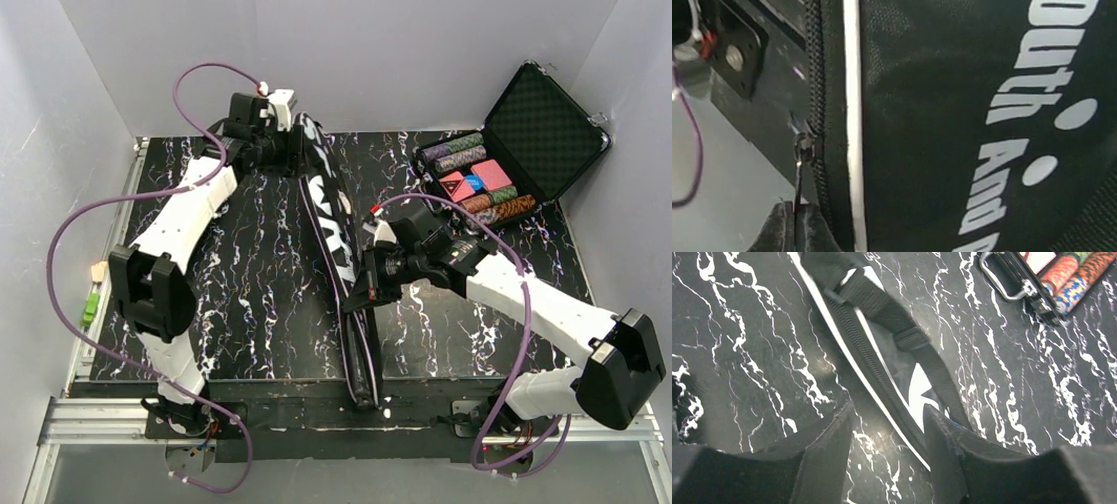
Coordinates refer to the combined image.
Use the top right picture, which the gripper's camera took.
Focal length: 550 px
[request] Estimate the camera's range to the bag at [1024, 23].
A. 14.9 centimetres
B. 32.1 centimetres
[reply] A. 14.9 centimetres
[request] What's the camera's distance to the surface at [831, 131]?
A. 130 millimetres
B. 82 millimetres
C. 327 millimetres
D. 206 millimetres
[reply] A. 130 millimetres
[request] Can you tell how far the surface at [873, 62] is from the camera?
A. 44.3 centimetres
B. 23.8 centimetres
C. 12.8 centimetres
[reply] C. 12.8 centimetres
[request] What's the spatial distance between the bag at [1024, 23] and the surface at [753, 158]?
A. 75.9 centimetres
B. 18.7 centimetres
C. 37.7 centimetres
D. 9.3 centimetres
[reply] C. 37.7 centimetres
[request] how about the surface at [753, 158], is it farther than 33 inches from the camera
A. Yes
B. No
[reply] B. No
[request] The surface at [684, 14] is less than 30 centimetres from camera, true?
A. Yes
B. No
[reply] B. No
